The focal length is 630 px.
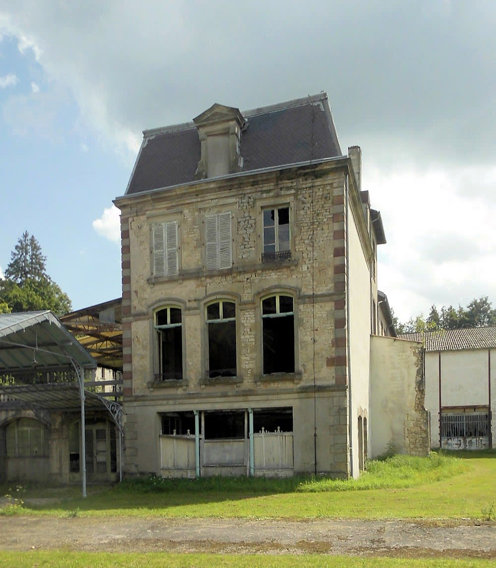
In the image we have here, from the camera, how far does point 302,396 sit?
60.0 feet

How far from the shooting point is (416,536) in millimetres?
10305

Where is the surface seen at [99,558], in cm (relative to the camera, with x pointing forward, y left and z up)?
(948, 222, -411)

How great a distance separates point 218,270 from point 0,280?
4943cm

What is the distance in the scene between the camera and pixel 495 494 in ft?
50.5

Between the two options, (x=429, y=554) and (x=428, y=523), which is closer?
(x=429, y=554)

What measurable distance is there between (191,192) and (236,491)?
362 inches

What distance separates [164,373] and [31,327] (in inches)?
180

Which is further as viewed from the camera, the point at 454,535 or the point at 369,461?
the point at 369,461

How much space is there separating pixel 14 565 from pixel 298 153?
1422 cm

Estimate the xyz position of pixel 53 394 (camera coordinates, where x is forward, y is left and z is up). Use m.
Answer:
(19.47, 5.98, -3.39)

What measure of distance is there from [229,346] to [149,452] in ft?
13.4

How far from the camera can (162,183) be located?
21.4 meters

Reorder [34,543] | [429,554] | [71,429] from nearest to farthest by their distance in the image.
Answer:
[429,554], [34,543], [71,429]

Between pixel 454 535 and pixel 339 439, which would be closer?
pixel 454 535

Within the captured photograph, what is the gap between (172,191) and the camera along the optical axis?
20391 millimetres

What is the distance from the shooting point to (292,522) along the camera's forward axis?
12234mm

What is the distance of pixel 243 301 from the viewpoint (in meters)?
19.3

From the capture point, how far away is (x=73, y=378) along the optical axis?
22.2 metres

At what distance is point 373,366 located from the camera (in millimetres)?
24031

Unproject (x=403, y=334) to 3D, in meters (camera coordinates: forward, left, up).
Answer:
(45.41, -11.11, -3.61)

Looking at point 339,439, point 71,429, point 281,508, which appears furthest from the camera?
point 71,429

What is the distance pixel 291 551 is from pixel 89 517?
6167mm
